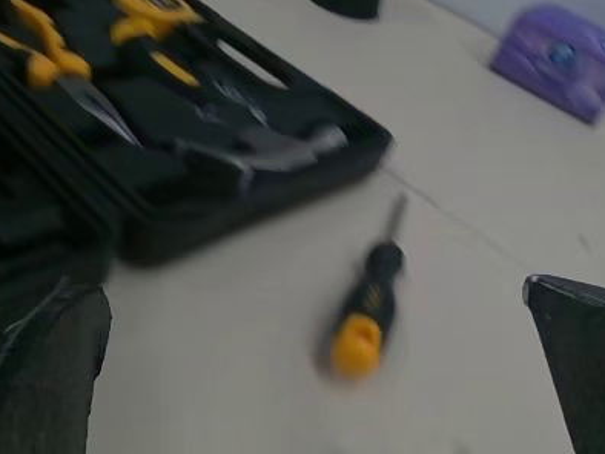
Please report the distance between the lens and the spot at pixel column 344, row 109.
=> Around 38.5 cm.
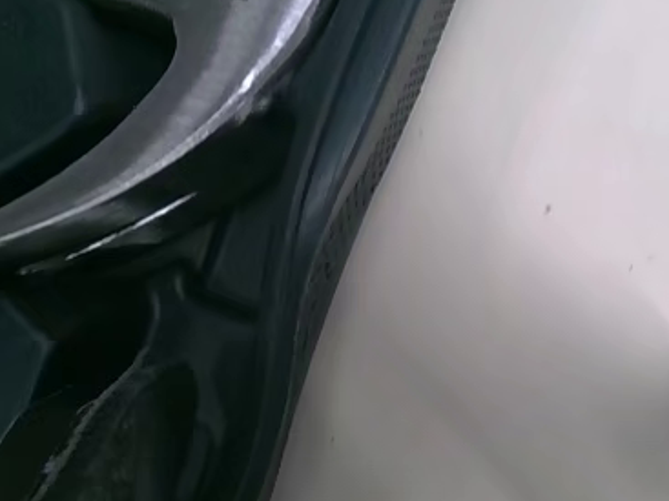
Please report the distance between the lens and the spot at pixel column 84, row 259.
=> Around 9.6 cm.
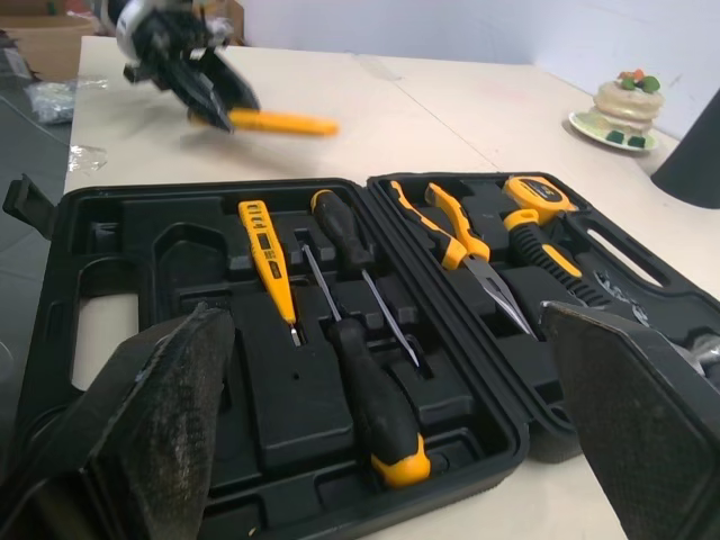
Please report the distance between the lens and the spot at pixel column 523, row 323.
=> Around 24.8 cm.
